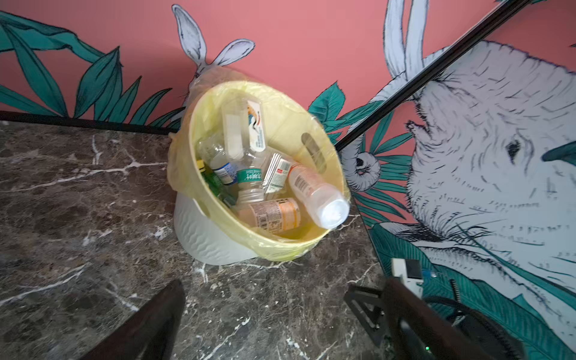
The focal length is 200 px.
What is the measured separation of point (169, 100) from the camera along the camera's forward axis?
1.648ft

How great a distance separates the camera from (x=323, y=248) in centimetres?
65.1

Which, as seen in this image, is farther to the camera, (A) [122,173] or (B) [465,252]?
(B) [465,252]

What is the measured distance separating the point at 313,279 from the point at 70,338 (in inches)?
19.75

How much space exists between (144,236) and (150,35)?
0.368m

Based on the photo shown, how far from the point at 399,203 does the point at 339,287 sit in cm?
38.2

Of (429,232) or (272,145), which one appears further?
(429,232)

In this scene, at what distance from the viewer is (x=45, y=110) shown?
432 millimetres

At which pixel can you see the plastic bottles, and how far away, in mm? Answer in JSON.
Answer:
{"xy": [314, 193], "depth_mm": 292}

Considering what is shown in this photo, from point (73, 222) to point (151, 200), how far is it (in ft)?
0.418

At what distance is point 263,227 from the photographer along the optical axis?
11.50 inches

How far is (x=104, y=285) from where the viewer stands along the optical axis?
35.8 centimetres

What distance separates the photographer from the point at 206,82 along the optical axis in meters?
0.290

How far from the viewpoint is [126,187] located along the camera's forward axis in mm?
442

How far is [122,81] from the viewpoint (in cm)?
42.9

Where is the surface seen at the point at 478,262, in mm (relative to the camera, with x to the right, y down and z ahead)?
(572, 242, 590)

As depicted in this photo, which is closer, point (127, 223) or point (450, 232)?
point (127, 223)

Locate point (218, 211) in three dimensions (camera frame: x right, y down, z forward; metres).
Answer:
(-0.072, 0.038, 0.224)
